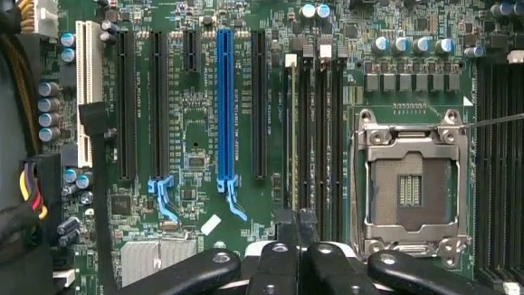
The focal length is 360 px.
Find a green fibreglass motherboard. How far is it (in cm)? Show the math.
Pixel: (247, 80)
Edges: (59, 125), (501, 114)
Size in pixels = √((501 − 59)² + (125 − 114)²) = 442 px
True size ≈ 27.9 cm
Depth = focal length × true size ÷ size in pixels = 360 × 27.9 ÷ 442 = 22.7 cm
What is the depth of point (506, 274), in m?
0.223
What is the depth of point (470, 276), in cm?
23.1
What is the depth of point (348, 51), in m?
0.226
